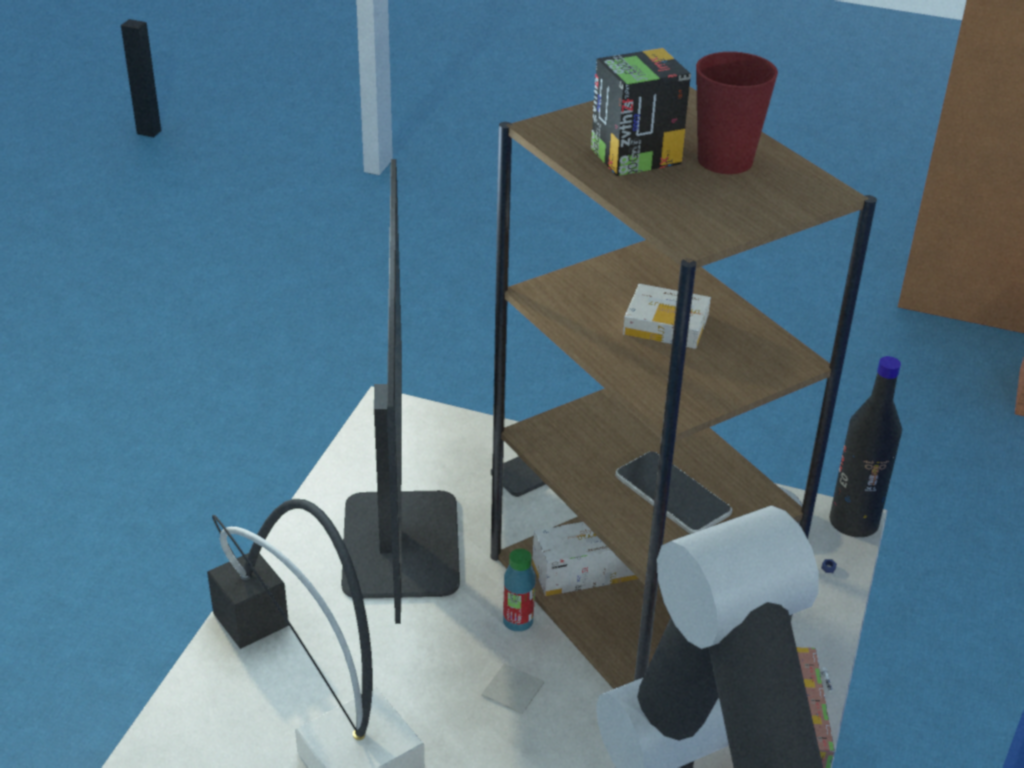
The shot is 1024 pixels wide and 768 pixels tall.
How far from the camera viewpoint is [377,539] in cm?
215.3

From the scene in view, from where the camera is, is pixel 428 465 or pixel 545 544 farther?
pixel 428 465

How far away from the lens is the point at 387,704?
1.86 metres

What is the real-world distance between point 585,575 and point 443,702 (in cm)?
28.2

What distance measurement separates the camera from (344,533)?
2162mm

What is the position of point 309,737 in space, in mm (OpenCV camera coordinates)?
(-252, 440, 1815)

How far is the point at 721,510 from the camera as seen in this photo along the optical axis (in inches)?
73.42

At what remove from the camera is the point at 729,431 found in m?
3.86

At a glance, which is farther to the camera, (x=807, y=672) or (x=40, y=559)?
(x=40, y=559)

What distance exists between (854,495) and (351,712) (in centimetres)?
81.0

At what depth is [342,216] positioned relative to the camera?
4672 millimetres

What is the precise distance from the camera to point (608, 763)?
185.4cm

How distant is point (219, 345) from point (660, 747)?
8.965 ft

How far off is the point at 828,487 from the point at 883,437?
64.63 inches

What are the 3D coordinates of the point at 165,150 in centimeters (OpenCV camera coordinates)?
(-118.5, -79.9, 498.7)

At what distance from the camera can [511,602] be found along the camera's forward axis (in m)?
2.00

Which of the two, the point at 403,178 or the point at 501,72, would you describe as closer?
the point at 403,178
